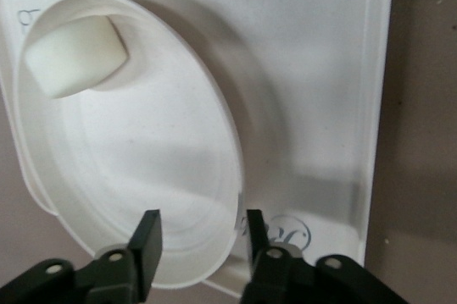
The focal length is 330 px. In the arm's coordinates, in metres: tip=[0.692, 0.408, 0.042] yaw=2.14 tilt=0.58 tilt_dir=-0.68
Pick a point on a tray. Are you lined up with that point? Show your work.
Tray: at (315, 80)
Where the gripper would land: (239, 191)
Offset right in the picture ≈ 0.040 m
Offset up in the picture ≈ 0.070 m
Picture right, in the arm's axes = (cos(yaw), sin(yaw)) = (cos(2.14), sin(2.14)) = (-0.539, 0.842)
Picture up, in the arm's axes = (-sin(yaw), cos(yaw)) = (-0.842, -0.539)
Move = offset right * picture right + offset up * picture up = 0.040 * (-0.539, 0.842) + 0.070 * (-0.842, -0.539) = (-0.081, -0.004) m
Target = tip + move = (0.692, 0.408) + (-0.081, -0.004) = (0.611, 0.404) m
Length of the move = sqrt((-0.081)^2 + (-0.004)^2) = 0.081 m
Lined up (within 0.02 m)? 0.081 >= 0.02, so no
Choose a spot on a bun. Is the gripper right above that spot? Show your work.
Bun: at (75, 57)
Where the gripper would land: (239, 191)
Offset right in the picture ≈ -0.098 m
Offset up in the picture ≈ 0.077 m
Picture right, in the arm's axes = (cos(yaw), sin(yaw)) = (cos(2.14), sin(2.14)) = (-0.539, 0.842)
Picture up, in the arm's axes = (-sin(yaw), cos(yaw)) = (-0.842, -0.539)
Move = offset right * picture right + offset up * picture up = -0.098 * (-0.539, 0.842) + 0.077 * (-0.842, -0.539) = (-0.012, -0.124) m
Target = tip + move = (0.692, 0.408) + (-0.012, -0.124) = (0.680, 0.284) m
Length of the move = sqrt((-0.012)^2 + (-0.124)^2) = 0.125 m
Lined up (within 0.02 m)? 0.125 >= 0.02, so no
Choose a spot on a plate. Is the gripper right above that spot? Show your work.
Plate: at (133, 157)
Where the gripper would land: (239, 191)
Offset right in the picture ≈ -0.092 m
Offset up in the picture ≈ -0.001 m
Picture right, in the arm's axes = (cos(yaw), sin(yaw)) = (cos(2.14), sin(2.14)) = (-0.539, 0.842)
Picture up, in the arm's axes = (-sin(yaw), cos(yaw)) = (-0.842, -0.539)
Move = offset right * picture right + offset up * picture up = -0.092 * (-0.539, 0.842) + (-0.001) * (-0.842, -0.539) = (0.050, -0.077) m
Target = tip + move = (0.692, 0.408) + (0.050, -0.077) = (0.742, 0.331) m
Length of the move = sqrt(0.050^2 + (-0.077)^2) = 0.092 m
Lined up (within 0.02 m)? 0.092 >= 0.02, so no
